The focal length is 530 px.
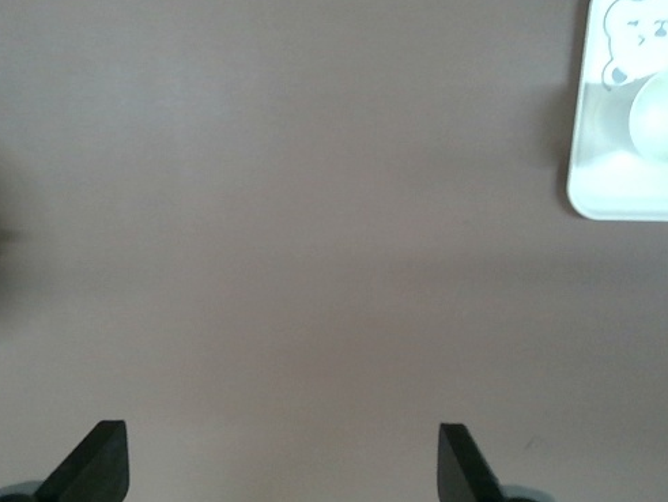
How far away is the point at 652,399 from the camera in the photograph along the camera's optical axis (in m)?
0.563

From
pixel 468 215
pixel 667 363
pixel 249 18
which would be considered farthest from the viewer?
pixel 667 363

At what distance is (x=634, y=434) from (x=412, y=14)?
49.1 centimetres

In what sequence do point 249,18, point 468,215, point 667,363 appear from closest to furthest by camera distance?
point 249,18
point 468,215
point 667,363

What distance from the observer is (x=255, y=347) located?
0.552 meters

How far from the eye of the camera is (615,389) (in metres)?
0.561

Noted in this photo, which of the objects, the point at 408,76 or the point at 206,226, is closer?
the point at 408,76

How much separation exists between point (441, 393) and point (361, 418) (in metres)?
0.090

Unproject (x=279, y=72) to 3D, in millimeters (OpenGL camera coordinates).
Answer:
(-51, 166, -489)

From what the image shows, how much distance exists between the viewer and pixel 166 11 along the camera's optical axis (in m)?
0.477

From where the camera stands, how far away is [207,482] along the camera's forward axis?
59.1 centimetres

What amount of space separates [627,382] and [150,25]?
0.596 metres

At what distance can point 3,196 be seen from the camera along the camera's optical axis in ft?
1.695

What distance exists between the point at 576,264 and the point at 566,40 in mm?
212

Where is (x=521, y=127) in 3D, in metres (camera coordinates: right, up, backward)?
(0.176, 0.116, -0.500)

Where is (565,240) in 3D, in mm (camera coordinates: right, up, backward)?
(227, 11, -525)

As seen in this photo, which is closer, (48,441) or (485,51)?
(485,51)

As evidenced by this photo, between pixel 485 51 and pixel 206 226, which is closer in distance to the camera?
pixel 485 51

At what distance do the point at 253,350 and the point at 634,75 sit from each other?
450 mm

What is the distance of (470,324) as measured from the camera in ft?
1.788

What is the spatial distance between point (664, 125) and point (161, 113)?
17.60 inches

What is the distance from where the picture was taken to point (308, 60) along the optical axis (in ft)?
1.597

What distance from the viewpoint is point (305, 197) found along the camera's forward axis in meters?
0.516
